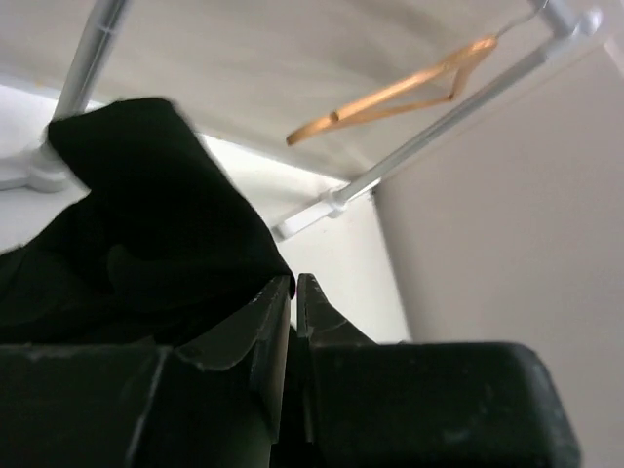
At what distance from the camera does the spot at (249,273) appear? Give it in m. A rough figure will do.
0.16 m.
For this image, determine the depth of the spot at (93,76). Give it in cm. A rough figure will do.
33 cm.
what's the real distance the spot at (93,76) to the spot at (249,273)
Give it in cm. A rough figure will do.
29 cm.
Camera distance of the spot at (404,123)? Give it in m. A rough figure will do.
0.74 m.
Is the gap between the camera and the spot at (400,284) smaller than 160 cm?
Yep.
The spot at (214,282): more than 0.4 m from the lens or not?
Nope.
